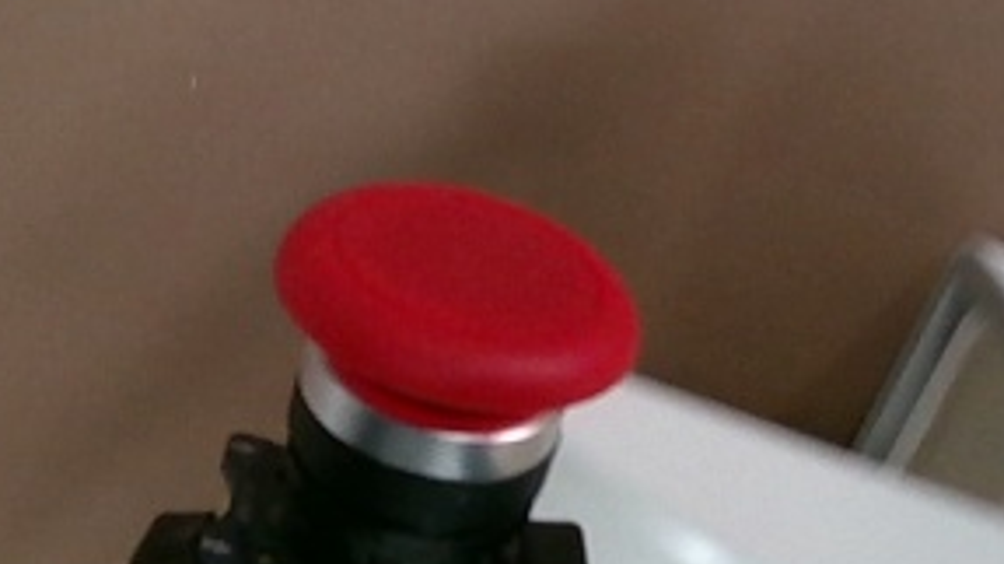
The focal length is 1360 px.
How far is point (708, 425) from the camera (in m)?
0.27
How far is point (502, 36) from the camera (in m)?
0.39
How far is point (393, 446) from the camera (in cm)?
13.8
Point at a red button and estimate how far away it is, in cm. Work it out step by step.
Pixel: (460, 306)
Opposite edges: (288, 308), (634, 308)
Span in pixels = 634 - 288 = 346 px
Real span: about 3.7 cm
Distance from the camera = focal length * real span / span in pixels = 1360 * 3.7 / 346 = 14.5 cm
